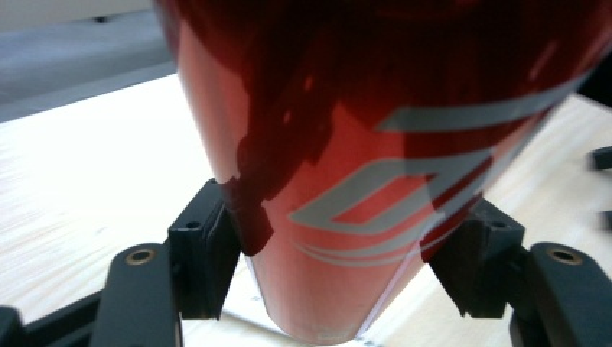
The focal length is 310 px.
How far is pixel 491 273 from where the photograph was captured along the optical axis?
0.238 feet

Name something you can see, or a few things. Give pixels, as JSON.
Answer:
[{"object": "red can", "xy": [376, 165]}]

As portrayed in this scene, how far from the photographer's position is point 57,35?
1.76 m

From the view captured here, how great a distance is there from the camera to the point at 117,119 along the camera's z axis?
1.176 feet

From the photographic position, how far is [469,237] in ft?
0.25

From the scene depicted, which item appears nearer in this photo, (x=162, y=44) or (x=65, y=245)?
(x=65, y=245)

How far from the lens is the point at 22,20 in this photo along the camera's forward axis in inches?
45.26

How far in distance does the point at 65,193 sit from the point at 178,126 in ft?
0.41

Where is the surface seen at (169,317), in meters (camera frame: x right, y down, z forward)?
(-0.022, 0.023, 0.051)

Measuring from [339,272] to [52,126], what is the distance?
40.5 cm

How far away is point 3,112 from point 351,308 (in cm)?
178.4

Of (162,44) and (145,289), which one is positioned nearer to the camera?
(145,289)

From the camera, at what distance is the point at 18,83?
56.81 inches

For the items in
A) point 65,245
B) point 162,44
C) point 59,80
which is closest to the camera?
point 65,245

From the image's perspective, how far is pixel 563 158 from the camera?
371mm

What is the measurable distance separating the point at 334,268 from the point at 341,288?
0.01m

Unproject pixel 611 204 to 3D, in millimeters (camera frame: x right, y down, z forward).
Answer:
(319, 32, 326)

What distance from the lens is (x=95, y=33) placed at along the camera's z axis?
1817mm
